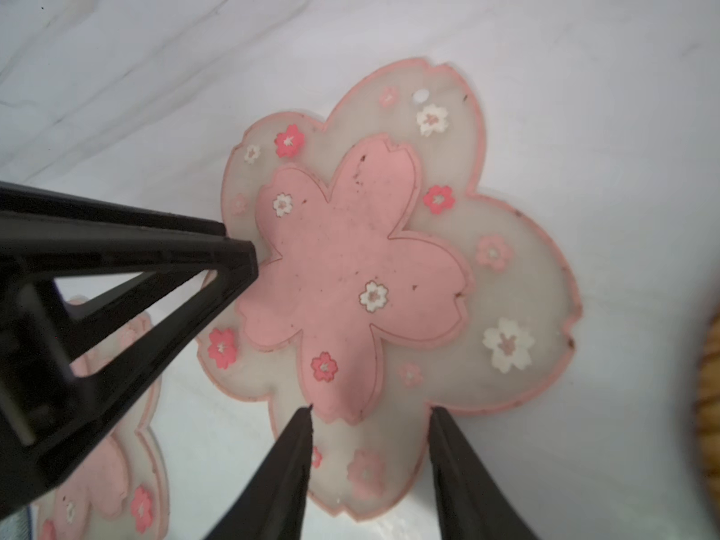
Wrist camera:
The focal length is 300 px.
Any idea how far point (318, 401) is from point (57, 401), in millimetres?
~72 mm
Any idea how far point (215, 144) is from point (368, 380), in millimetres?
~132 mm
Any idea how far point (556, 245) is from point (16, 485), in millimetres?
~138 mm
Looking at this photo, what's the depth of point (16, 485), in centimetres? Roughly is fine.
~7 cm
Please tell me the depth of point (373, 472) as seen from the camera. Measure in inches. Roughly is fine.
~4 in
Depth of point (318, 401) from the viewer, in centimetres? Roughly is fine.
~12 cm
